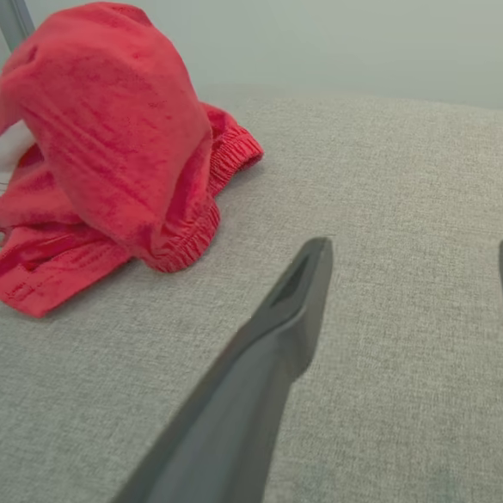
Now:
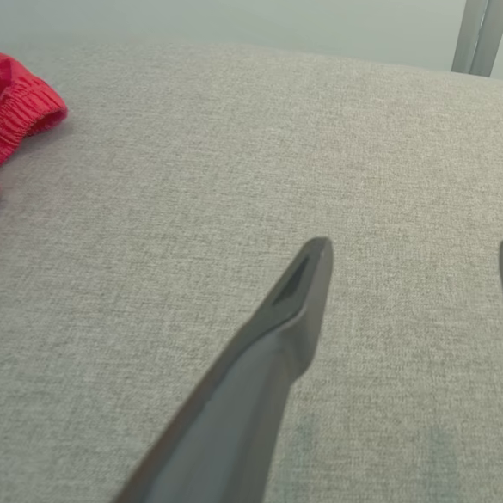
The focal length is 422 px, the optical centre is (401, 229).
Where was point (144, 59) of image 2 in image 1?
[304, 109]
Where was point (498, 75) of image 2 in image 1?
out of view
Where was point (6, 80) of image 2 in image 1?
[220, 129]
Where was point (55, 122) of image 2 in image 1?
[252, 163]
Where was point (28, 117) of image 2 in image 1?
[238, 160]
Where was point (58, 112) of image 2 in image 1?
[258, 155]
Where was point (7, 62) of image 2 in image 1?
[221, 115]
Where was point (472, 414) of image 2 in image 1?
out of view
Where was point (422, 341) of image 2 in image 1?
out of view
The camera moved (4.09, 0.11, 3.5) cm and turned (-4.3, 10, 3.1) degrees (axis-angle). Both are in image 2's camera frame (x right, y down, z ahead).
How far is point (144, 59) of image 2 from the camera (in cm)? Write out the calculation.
In image 1: (304, 109)
Lens distortion: too large to triangulate
Estimated depth ≈ 32.9 cm
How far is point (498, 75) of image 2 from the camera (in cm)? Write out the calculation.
In image 1: out of view, so can't triangulate
Estimated depth ≈ 73.6 cm
